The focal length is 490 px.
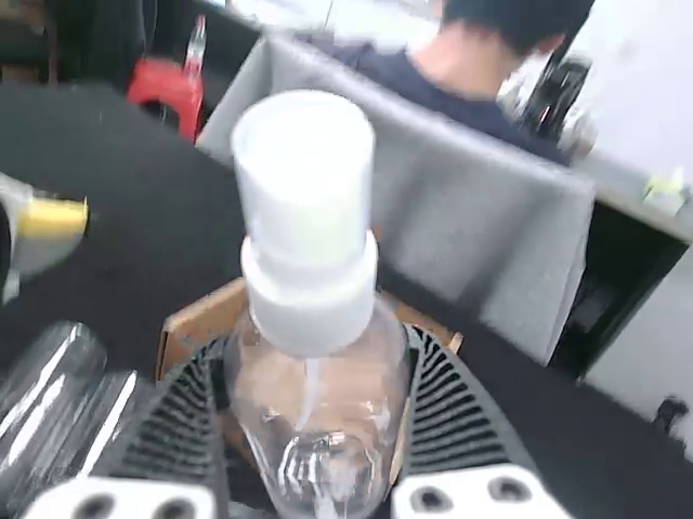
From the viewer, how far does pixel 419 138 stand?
599 millimetres

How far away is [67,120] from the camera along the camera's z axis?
588 millimetres

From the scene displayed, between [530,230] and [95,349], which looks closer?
[95,349]

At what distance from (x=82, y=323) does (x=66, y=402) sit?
0.098 m

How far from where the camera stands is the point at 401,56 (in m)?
0.660

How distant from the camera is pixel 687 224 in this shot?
1.134m

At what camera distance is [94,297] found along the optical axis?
1.174 feet

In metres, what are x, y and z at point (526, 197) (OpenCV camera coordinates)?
(0.220, -0.066, 0.578)

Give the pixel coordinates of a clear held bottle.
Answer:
(315, 423)

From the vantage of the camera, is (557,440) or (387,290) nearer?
(557,440)

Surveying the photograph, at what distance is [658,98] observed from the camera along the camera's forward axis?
1.339m

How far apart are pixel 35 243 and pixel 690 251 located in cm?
146.2

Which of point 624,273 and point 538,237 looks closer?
point 538,237

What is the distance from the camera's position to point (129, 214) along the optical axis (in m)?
0.467

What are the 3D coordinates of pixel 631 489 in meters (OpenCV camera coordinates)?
(0.210, 0.169, 0.352)

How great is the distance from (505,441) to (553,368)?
0.406 m

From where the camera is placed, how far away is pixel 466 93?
2.113ft

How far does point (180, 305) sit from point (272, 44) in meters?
0.426
